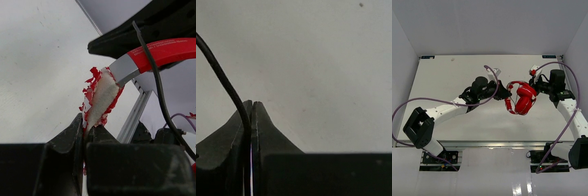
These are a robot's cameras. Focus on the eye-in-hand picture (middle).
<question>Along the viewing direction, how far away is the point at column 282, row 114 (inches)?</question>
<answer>approximately 13.6 inches</answer>
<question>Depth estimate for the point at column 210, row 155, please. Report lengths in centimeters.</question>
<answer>approximately 7.5 centimeters</answer>
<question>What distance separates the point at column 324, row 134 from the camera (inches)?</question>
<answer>approximately 13.8 inches</answer>
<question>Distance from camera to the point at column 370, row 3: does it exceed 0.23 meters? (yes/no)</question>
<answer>yes</answer>
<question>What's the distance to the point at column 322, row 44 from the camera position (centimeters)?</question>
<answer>approximately 37.3 centimeters</answer>
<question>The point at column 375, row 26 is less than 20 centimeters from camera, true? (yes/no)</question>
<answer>no</answer>
